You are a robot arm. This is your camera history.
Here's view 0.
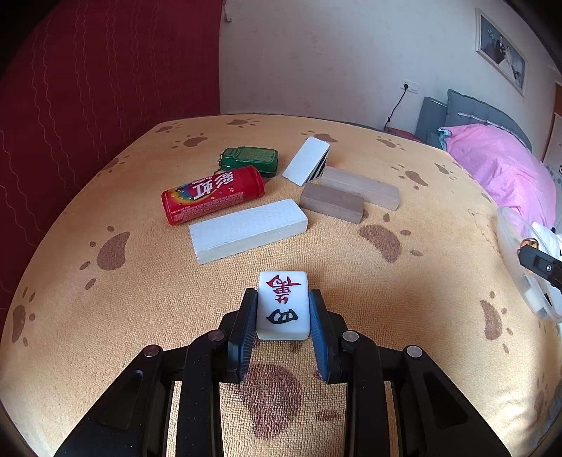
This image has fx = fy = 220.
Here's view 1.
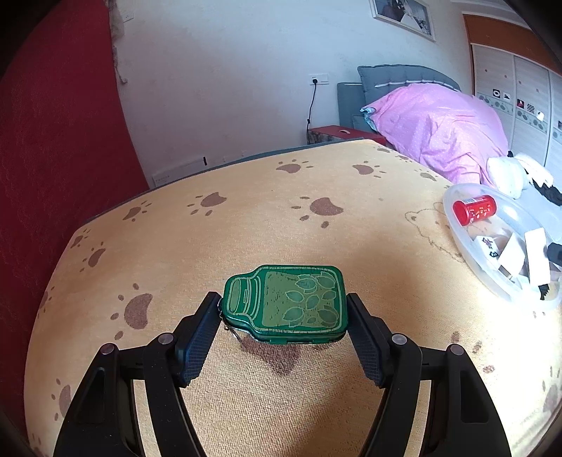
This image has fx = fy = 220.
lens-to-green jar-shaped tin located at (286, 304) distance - 4 inches
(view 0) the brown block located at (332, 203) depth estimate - 7 inches
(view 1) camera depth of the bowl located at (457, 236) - 6 inches
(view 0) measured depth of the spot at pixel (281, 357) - 4 inches
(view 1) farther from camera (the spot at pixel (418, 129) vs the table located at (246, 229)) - The spot at pixel (418, 129)
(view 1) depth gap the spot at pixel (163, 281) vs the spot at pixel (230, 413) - 4 inches
